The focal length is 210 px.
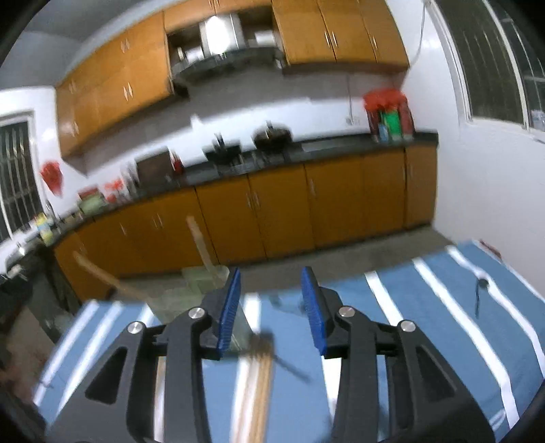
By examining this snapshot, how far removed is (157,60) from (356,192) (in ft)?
6.393

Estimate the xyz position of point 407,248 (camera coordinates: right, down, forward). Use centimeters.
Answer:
(107.9, 20.8, 140.4)

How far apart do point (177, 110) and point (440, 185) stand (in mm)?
2515

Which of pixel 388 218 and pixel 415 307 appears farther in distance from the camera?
pixel 388 218

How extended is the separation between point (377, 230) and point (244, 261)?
1109 millimetres

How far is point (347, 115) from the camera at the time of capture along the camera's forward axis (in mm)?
1729

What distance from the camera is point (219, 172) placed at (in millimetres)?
1430

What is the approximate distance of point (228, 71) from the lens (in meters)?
1.449

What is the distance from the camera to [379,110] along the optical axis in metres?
1.550

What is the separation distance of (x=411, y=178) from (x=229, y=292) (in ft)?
5.738

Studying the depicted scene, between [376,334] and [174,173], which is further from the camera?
[174,173]

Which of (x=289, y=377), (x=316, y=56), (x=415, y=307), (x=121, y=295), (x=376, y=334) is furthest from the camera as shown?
(x=121, y=295)

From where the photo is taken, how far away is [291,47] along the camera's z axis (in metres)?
1.181

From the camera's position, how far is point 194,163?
188.5 centimetres

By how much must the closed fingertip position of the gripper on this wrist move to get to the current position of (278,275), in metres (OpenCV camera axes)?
(0.053, 0.353, 1.379)

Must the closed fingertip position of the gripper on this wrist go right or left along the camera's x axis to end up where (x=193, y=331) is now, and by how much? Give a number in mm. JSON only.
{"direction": "left", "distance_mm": 31}

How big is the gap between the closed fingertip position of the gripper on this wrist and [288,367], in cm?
24.1

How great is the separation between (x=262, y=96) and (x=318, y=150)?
2.488 feet

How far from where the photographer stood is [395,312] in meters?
0.317

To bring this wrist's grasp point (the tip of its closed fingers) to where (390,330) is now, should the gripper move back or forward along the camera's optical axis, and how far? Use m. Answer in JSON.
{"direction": "back", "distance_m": 0.060}

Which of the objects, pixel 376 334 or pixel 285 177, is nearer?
pixel 376 334

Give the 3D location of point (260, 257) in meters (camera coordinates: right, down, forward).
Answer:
(-0.087, 0.280, 1.629)

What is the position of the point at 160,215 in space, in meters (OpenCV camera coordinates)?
(-0.862, -0.054, 1.464)

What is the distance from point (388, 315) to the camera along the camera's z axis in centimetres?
31.8

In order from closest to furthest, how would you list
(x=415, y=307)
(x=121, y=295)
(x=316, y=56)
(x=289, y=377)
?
(x=289, y=377) < (x=415, y=307) < (x=316, y=56) < (x=121, y=295)

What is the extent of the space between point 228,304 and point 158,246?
1.761 m

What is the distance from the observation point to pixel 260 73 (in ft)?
5.172
